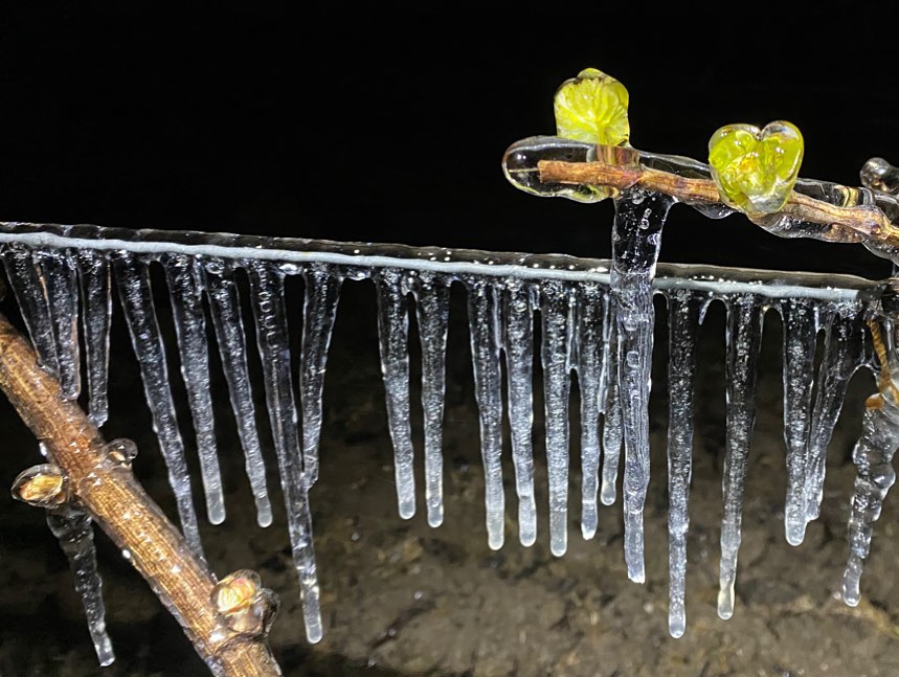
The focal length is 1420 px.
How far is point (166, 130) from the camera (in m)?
0.417
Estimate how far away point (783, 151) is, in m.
0.225
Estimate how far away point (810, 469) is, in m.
0.310
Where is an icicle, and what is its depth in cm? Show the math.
Position in the image: (636, 346)
Edge pixels: (633, 579), (636, 189)
Apparent size = √((636 - 633)² + (579 - 189)²) = 390 px
Actual size ≈ 7.5 cm
Depth = focal length × actual size / apparent size = 1420 × 7.5 / 390 = 27.3 cm
